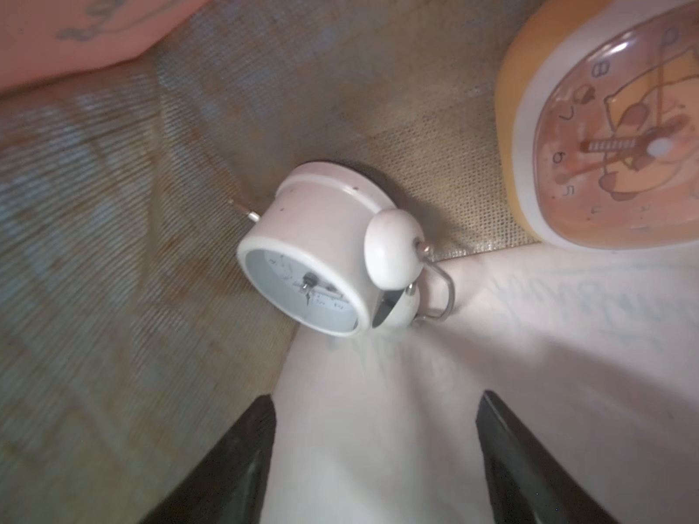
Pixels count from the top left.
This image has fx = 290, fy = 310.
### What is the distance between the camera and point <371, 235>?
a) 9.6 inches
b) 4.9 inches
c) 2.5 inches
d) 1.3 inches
b

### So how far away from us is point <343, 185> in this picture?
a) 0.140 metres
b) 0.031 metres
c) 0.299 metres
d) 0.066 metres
a

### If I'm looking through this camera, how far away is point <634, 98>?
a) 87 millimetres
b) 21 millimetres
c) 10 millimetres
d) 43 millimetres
a

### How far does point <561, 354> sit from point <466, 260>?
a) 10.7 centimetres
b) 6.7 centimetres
b

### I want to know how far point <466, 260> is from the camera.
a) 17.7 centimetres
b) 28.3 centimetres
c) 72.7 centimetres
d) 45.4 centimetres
a

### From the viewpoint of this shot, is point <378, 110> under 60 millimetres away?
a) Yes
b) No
b

